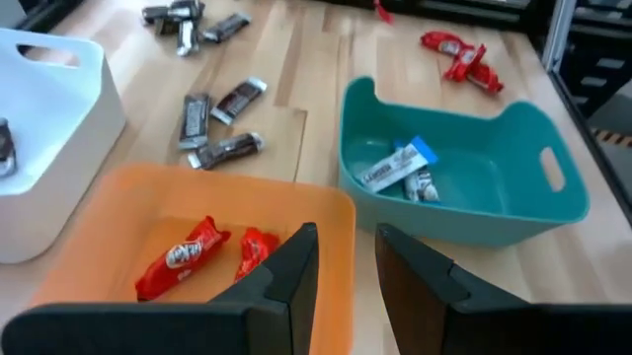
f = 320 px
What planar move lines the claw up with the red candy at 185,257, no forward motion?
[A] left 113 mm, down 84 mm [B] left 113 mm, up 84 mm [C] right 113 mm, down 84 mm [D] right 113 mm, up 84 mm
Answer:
A
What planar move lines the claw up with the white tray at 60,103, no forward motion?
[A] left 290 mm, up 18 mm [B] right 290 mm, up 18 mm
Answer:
A
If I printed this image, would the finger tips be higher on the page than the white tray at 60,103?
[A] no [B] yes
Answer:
A
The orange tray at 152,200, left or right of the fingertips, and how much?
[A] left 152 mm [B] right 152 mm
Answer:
A
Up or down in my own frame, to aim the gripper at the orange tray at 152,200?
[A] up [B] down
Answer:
B
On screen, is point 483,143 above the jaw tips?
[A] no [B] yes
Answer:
B
